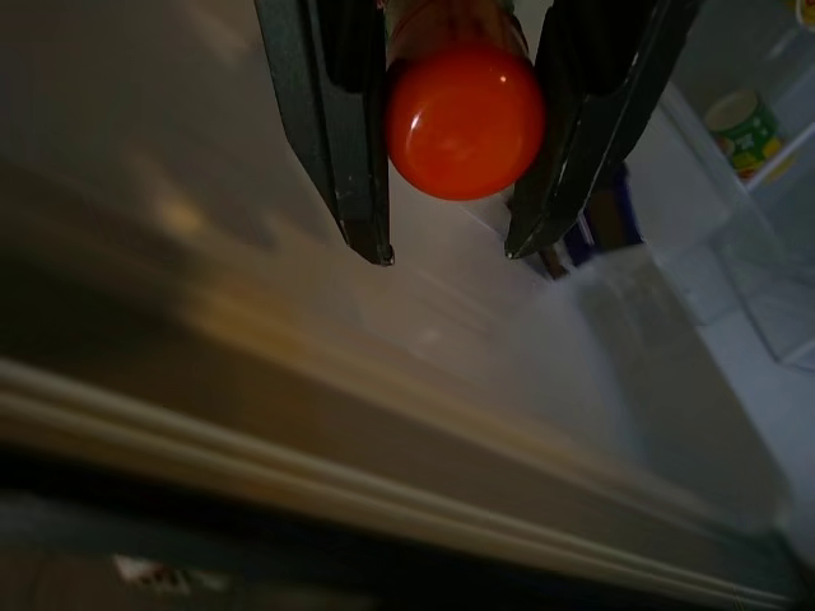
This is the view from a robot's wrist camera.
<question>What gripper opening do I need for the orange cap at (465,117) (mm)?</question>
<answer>24 millimetres</answer>
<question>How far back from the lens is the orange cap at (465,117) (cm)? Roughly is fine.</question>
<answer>7 centimetres</answer>
